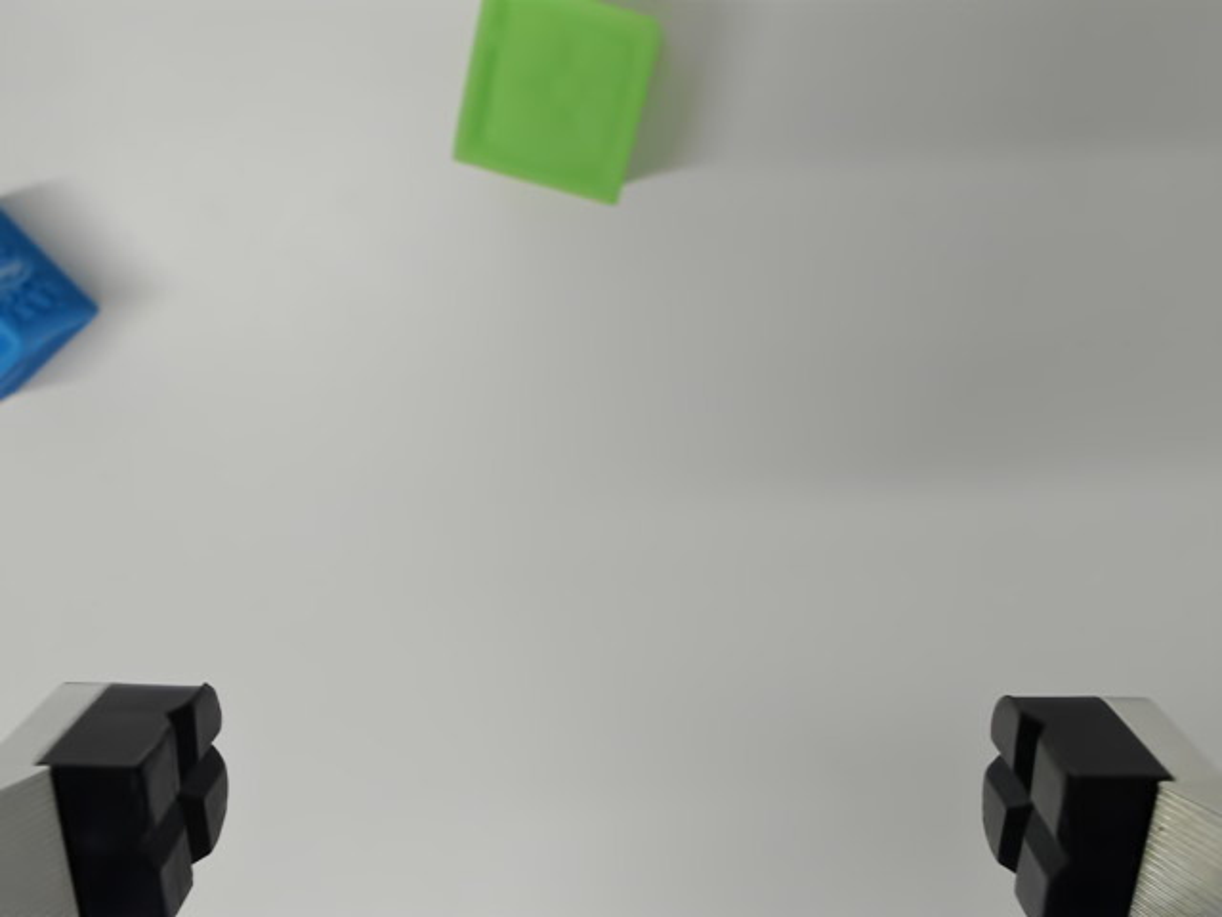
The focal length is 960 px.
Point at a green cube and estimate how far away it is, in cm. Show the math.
Location: (562, 67)
Opposite edges: (470, 66), (640, 111)
Apparent span = sqrt((640 - 470)^2 + (111 - 66)^2) = 176 px
Physical span ≈ 5.2 cm
Depth = focal length * physical span / apparent span = 960 * 5.2 / 176 = 28.4 cm
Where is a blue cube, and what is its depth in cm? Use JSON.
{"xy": [44, 306], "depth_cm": 34.0}
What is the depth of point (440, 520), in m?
0.397
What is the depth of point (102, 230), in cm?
35.5
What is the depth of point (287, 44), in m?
0.333
